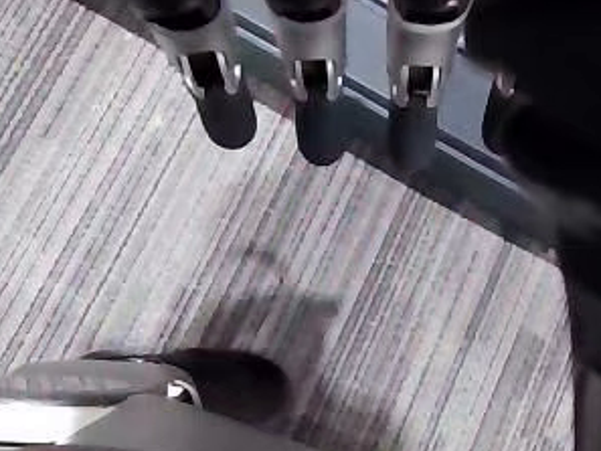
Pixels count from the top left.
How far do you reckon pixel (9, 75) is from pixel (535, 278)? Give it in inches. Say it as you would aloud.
twenty-one inches

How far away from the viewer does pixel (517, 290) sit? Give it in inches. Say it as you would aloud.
twenty-three inches

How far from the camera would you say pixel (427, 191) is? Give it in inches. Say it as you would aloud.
twenty-four inches

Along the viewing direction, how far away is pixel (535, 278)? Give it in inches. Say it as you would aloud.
twenty-four inches

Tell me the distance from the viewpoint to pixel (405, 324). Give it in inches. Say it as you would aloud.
twenty-three inches

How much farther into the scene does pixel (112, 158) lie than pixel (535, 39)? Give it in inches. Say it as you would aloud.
twenty-one inches

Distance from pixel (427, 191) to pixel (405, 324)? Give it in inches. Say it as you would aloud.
five inches

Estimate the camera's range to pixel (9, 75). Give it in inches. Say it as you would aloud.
twenty-four inches

